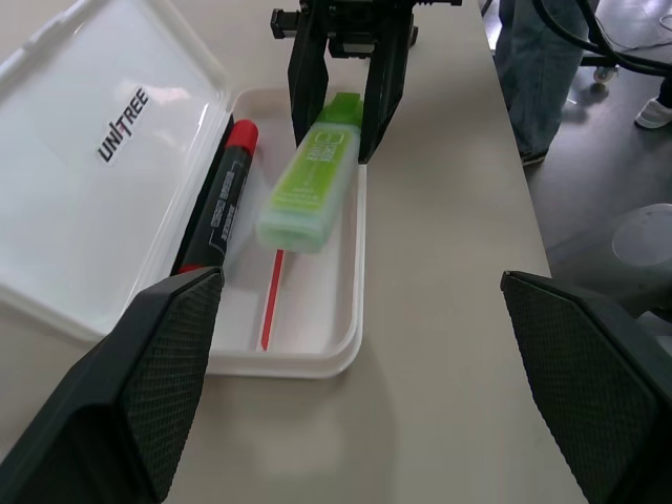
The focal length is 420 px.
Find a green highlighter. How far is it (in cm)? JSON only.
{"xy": [297, 217], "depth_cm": 16.4}
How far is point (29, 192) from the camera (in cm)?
14.5
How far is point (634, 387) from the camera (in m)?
0.06
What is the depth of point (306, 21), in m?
0.21
